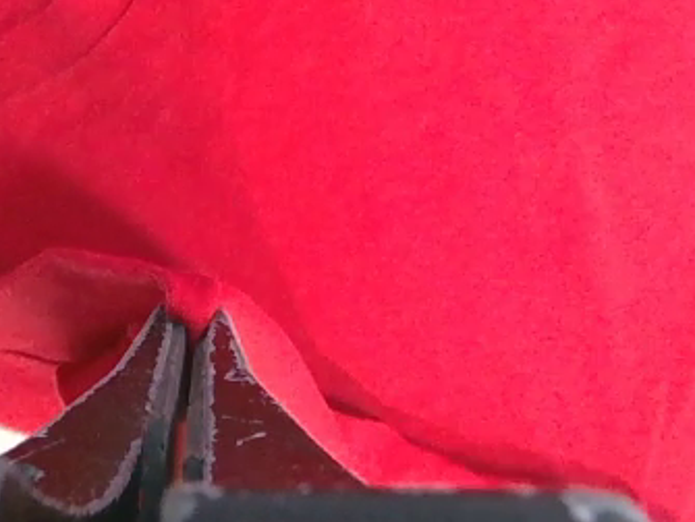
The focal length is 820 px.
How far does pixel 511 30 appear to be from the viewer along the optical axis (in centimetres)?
34.0

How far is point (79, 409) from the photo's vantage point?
92 millimetres

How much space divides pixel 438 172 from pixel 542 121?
0.06m

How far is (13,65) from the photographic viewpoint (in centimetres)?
24.4

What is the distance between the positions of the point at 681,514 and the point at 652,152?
0.817 ft

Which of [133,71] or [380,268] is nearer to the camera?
[133,71]

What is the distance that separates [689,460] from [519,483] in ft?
0.44

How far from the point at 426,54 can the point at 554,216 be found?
111 mm

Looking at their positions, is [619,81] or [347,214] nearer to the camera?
[347,214]

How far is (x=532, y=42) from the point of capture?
1.144ft

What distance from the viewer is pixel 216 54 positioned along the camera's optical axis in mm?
277

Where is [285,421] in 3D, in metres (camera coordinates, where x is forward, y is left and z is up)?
(0.092, 0.007, -0.018)

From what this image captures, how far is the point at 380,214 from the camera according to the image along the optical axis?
1.105ft

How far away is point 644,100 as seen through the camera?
15.55 inches

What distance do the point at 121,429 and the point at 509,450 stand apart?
14.62 inches

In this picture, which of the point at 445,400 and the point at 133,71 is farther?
the point at 445,400

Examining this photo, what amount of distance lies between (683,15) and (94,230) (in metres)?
0.28

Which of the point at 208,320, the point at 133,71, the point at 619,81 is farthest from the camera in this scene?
the point at 619,81

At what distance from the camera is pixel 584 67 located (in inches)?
14.51

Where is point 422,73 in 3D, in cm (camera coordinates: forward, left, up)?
(32.5, -2.9, 7.4)

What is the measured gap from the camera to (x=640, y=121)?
398mm

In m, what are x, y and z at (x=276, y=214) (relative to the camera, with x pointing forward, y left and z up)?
(0.313, 0.028, 0.018)

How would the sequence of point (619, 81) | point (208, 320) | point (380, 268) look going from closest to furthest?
1. point (208, 320)
2. point (380, 268)
3. point (619, 81)
